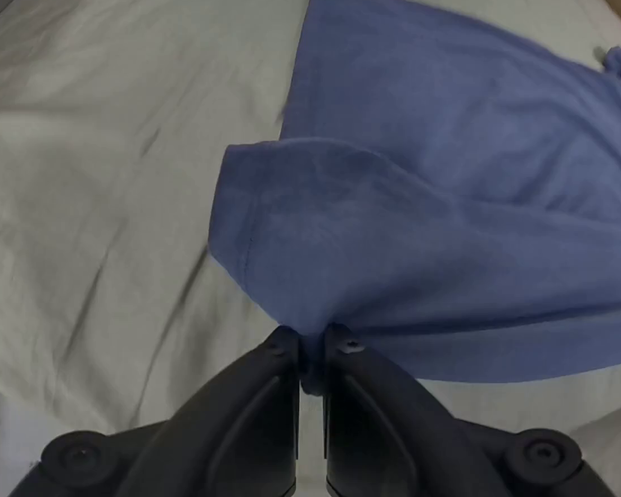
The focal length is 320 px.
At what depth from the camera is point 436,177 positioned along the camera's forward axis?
0.643 feet

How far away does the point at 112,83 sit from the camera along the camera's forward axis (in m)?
0.20

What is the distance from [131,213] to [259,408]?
14.8 centimetres

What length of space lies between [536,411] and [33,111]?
1.447 ft

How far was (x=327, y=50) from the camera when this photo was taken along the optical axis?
0.23m

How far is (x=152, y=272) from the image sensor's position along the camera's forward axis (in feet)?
0.53

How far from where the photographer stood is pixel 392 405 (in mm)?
69

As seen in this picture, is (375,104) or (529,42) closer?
(375,104)

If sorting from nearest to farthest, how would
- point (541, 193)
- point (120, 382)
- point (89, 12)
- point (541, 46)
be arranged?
point (120, 382) < point (541, 193) < point (89, 12) < point (541, 46)

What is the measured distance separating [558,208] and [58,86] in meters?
0.42

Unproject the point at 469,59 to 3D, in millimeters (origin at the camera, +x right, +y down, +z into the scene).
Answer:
(153, -173, 241)

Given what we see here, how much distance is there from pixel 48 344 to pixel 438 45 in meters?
0.38

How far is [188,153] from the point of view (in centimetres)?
18.8

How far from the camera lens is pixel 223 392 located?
74 mm

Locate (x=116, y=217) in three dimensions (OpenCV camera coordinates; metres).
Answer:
(-0.117, -0.015, 0.169)

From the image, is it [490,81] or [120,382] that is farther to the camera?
[490,81]

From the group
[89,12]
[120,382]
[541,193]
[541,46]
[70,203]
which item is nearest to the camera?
[120,382]

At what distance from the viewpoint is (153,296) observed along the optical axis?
158 millimetres

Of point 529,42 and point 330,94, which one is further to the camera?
point 529,42

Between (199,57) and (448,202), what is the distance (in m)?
0.22

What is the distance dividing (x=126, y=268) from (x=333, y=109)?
0.555 ft

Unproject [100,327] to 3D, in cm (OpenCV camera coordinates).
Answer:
(-11.3, 4.7, 14.9)

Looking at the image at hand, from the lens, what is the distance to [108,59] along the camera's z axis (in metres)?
0.21
